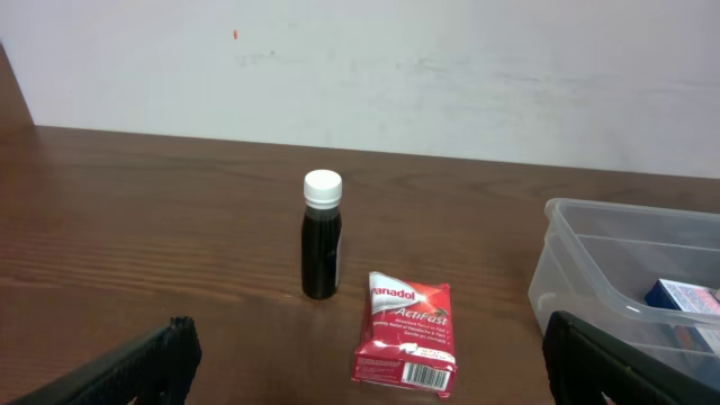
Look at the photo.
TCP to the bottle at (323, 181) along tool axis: 18.8 centimetres
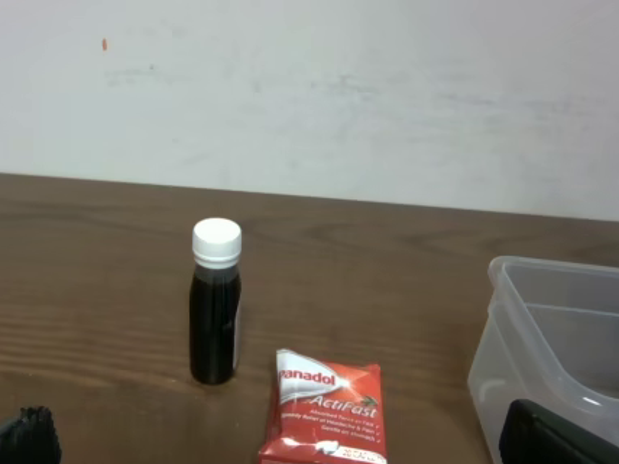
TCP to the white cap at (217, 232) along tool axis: 18.9 centimetres
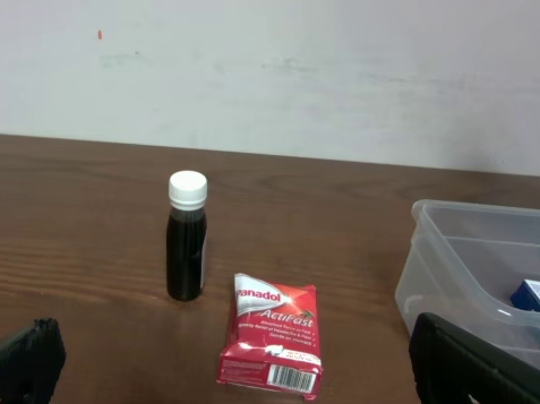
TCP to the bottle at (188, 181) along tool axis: 18.9 centimetres
